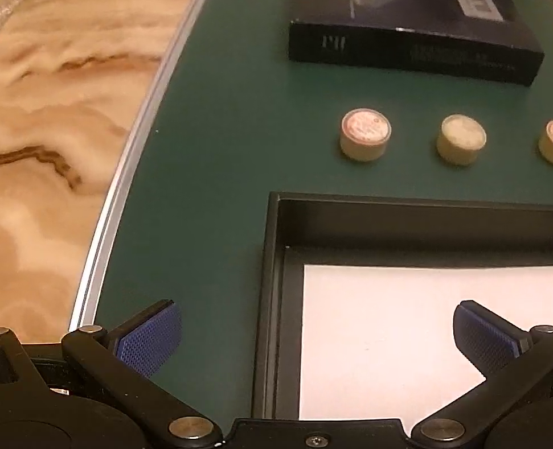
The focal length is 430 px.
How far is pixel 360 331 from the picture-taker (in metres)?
0.262

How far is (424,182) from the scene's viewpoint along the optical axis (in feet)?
1.068

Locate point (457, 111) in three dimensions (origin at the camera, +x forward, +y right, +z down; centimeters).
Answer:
(36.8, 17.0, -10.7)

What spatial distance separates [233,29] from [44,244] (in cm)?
30.6

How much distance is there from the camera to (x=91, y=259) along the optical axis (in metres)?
0.294

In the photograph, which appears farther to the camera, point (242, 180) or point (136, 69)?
point (136, 69)

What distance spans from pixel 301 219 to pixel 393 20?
0.243 meters

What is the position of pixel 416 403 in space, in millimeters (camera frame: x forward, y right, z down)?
(234, 83, 111)

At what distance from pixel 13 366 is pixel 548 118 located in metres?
0.463

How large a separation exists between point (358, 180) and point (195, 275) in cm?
14.3

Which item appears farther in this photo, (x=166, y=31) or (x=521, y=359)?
(x=166, y=31)

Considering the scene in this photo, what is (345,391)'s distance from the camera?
9.49 inches

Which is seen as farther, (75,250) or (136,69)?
(136,69)

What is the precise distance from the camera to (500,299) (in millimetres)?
266

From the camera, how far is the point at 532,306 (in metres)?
0.262

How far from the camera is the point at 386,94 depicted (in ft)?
1.250

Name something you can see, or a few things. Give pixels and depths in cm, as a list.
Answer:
- dark blue book [411, 21]: 37.1 cm
- black tray [274, 291]: 23.0 cm

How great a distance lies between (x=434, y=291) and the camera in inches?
10.75
